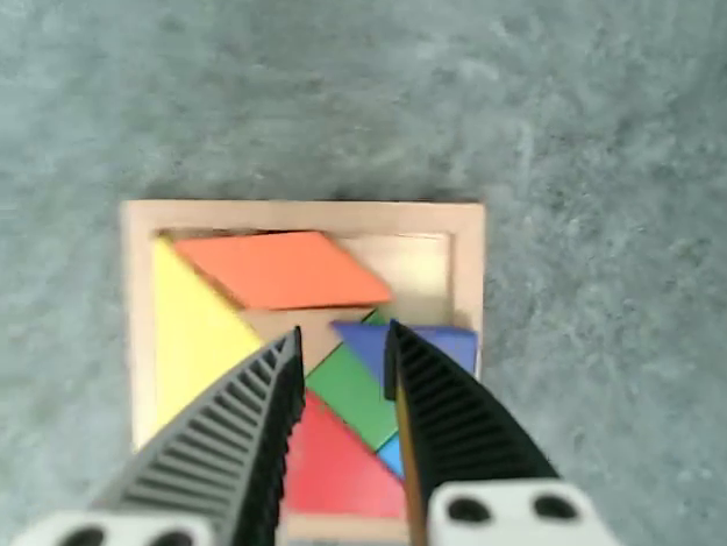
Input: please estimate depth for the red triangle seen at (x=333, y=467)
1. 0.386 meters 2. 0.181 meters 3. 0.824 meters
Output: 2
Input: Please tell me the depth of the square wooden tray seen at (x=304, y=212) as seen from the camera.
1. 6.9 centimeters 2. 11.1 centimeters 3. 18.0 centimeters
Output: 3
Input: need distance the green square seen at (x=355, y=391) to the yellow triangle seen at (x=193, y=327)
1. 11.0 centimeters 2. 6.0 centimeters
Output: 2
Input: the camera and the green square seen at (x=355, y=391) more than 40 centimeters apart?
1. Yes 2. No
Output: 2
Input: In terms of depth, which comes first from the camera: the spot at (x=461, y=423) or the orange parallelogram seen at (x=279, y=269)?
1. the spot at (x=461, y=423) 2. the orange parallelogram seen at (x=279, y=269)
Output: 1
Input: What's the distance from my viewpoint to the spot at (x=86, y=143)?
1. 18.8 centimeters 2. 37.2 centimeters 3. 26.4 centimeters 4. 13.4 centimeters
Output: 1
